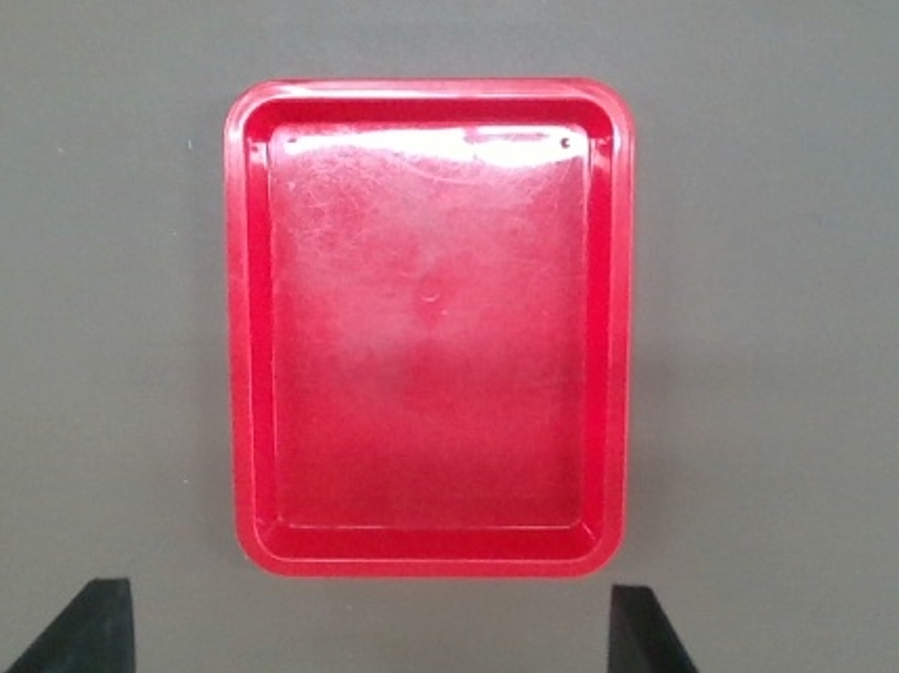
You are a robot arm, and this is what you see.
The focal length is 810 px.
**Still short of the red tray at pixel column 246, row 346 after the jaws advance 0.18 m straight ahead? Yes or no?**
yes

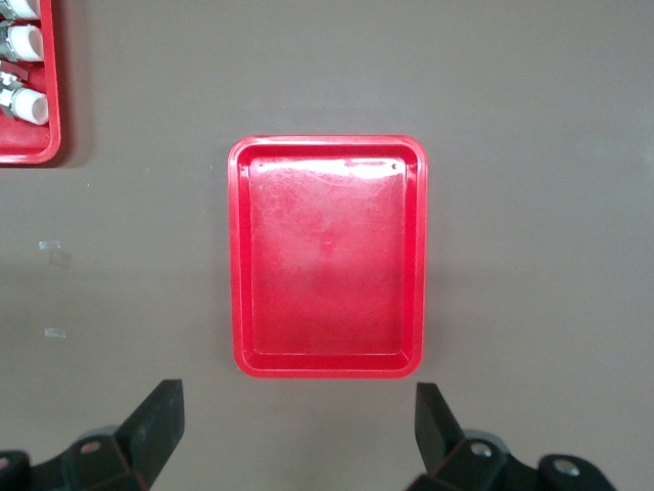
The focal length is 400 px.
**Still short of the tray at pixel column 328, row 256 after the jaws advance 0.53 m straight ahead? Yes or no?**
no

